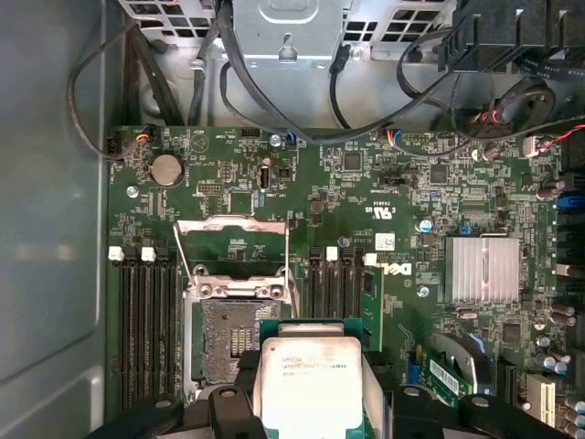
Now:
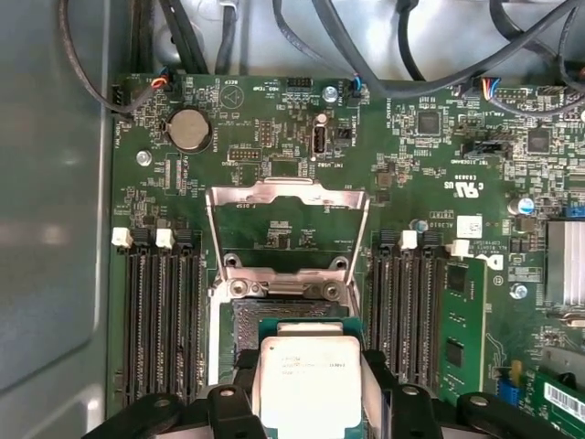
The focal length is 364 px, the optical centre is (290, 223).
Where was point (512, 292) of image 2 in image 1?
[418, 292]
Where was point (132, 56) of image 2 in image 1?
[122, 109]
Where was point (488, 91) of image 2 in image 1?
[392, 140]
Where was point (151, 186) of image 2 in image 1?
[138, 213]
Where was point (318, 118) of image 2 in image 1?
[264, 161]
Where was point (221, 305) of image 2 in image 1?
[193, 304]
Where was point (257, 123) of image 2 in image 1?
[219, 163]
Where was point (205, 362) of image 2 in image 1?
[181, 348]
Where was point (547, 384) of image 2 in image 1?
[431, 360]
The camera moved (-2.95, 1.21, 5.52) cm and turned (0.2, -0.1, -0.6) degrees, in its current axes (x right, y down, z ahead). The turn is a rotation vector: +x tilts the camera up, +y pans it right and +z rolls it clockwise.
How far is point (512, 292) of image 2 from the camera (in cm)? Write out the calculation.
Match in image 1: (418, 292)
Lens distortion: small
Corrected for the turn = (418, 292) rotated by (-0.2, 0.1, 0.6) degrees = (418, 295)
Parallax in x = 418 - 512 = -94 px
Pixels from centre = 418 - 290 = 128 px
Depth = (focal length * move right - pixels from centre * move ahead) / parallax = (364 * (-2.95) - 128 * 5.52) / (-94) = (-1073.8 - 706.56) / (-94) = -1780.36 / (-94) = 18.9 cm
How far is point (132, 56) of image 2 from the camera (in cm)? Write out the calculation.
Match in image 1: (122, 109)
Lens distortion: small
Corrected for the turn = (122, 109) rotated by (-0.2, 0.1, 0.6) degrees = (124, 109)
Parallax in y = 109 - 56 = 53 px
Pixels from centre = 109 - 223 = -114 px
Depth = (focal length * move down - pixels from centre * move ahead) / parallax = (364 * 1.21 - (-114) * 5.52) / 53 = (440.44 - (-629.28)) / 53 = 1069.72 / 53 = 20.2 cm
